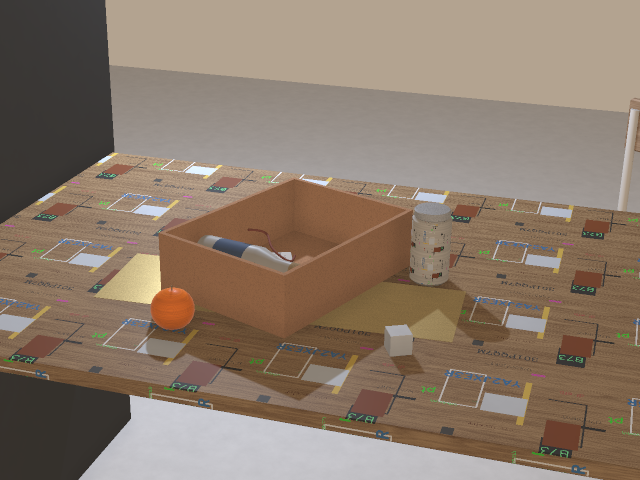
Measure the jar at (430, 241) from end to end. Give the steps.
Actual size ≈ 15.7 cm
Edges: (428, 285), (433, 203)
Size in pixels = √((433 - 428)² + (285 - 203)²) = 82 px
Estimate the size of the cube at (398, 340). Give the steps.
Actual size ≈ 5.1 cm
Edges: (398, 325), (398, 355)
Size in pixels = 355 - 325 = 30 px
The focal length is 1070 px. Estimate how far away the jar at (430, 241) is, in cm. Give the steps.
Distance from the camera = focal length · actual size / size in pixels = 1070 · 15.7 / 82 = 204.9 cm
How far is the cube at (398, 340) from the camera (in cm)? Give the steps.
Distance from the camera = focal length · actual size / size in pixels = 1070 · 5.1 / 30 = 181.9 cm
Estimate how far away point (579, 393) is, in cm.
170.3
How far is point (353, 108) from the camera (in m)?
6.19
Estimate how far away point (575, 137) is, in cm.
573.5
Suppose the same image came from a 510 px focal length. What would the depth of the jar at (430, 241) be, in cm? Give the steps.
Distance from the camera = focal length · actual size / size in pixels = 510 · 15.7 / 82 = 97.6 cm
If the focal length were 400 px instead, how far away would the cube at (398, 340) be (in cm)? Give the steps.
Distance from the camera = focal length · actual size / size in pixels = 400 · 5.1 / 30 = 68.0 cm
